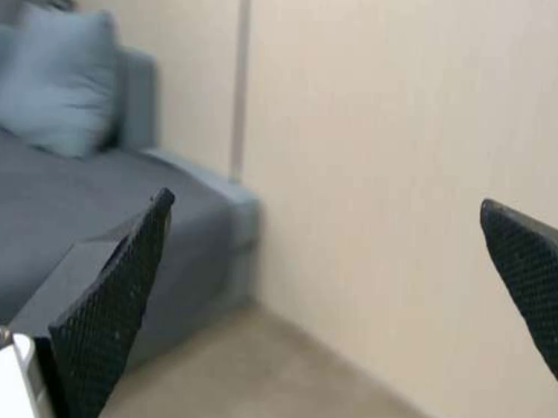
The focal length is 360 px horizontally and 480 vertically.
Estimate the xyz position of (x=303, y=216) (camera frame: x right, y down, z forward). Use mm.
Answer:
(76, 18, 1083)

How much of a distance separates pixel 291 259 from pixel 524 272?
1042 millimetres

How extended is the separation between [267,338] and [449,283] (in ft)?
1.77

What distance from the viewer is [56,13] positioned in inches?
55.45

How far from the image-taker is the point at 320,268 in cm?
107.0

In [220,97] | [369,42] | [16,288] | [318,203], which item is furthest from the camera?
[220,97]

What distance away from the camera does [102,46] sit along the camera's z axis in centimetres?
125.3

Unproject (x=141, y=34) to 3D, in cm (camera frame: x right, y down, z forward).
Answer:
(-53.5, -51.2, 146.2)

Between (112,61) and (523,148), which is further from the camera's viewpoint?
(112,61)

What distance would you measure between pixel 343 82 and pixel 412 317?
0.49m

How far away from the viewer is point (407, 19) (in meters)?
0.83

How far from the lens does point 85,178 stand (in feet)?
3.55

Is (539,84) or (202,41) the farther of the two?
(202,41)

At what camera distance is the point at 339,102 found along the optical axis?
963 mm

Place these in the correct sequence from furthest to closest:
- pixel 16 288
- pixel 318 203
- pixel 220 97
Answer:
pixel 220 97 → pixel 318 203 → pixel 16 288

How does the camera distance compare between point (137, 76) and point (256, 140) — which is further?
point (137, 76)

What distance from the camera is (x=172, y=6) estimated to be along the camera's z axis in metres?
1.32

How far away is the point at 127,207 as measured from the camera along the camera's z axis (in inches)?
36.90

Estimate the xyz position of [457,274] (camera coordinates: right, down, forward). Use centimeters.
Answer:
(42.0, 11.5, 82.9)

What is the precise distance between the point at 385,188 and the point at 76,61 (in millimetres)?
1062

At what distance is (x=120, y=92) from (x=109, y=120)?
0.284ft

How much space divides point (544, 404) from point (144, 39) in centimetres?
153.4

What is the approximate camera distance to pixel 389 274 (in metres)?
0.94
